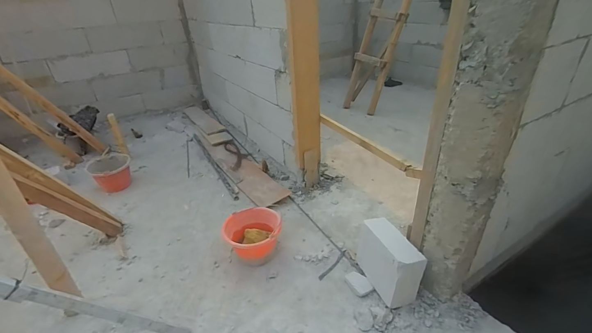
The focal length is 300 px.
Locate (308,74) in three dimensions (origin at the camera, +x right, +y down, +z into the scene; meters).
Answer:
(0.065, -0.461, 1.507)

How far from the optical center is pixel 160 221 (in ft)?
5.27

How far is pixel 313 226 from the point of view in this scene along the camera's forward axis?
58.04 inches

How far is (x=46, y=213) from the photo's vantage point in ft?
5.77

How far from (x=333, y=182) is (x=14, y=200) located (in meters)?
1.41

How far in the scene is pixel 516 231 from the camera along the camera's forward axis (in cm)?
121.8

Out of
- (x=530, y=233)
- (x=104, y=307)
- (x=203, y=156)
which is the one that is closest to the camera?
(x=104, y=307)

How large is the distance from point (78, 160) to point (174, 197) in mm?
1120

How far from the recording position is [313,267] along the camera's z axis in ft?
4.04

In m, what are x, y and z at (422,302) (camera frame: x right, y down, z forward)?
(0.443, 0.479, 1.059)

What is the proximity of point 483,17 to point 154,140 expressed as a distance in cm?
251.8

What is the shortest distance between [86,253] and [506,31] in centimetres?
179.2

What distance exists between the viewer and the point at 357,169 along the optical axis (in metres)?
1.97

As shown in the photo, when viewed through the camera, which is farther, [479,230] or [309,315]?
[309,315]

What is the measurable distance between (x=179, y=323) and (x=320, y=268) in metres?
0.56

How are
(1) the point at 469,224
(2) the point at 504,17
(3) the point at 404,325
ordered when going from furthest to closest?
(3) the point at 404,325 → (1) the point at 469,224 → (2) the point at 504,17

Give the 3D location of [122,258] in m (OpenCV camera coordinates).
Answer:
(-0.803, 0.424, 1.392)

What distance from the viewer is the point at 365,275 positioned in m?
1.17

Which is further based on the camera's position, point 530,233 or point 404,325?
point 530,233

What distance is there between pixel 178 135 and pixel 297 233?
167.9cm

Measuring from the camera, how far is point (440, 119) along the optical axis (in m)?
0.83

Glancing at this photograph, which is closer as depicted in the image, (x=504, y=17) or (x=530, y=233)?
(x=504, y=17)

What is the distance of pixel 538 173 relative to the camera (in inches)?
43.37
